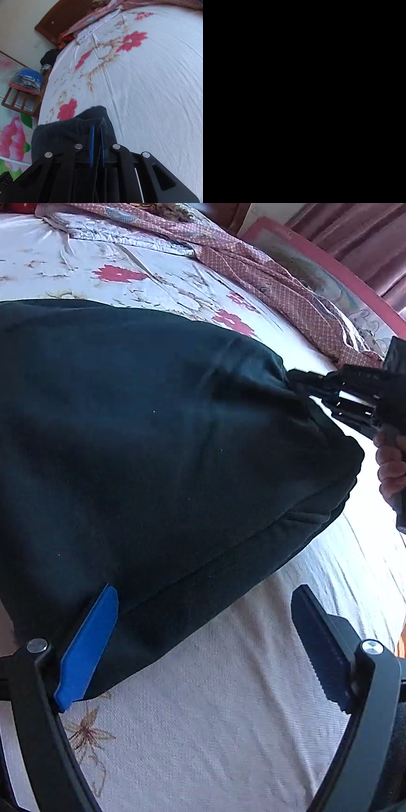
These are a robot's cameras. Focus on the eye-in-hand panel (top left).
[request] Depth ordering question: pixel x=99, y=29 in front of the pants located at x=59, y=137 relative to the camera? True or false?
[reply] False
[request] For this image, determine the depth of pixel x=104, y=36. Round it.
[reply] 37 cm
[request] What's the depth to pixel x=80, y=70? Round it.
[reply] 35 cm
